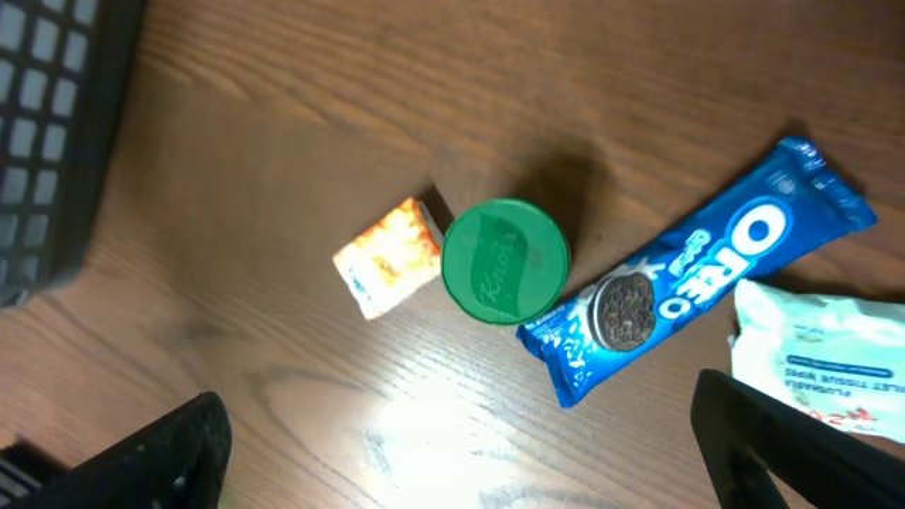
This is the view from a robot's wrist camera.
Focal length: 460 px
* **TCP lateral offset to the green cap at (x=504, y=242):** Right: 2.7 cm
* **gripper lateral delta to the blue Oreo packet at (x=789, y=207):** Right: 18.4 cm
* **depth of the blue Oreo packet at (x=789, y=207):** 24.7 cm
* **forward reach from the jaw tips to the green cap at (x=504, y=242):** 14.4 cm
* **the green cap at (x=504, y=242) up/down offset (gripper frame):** Down: 2.1 cm
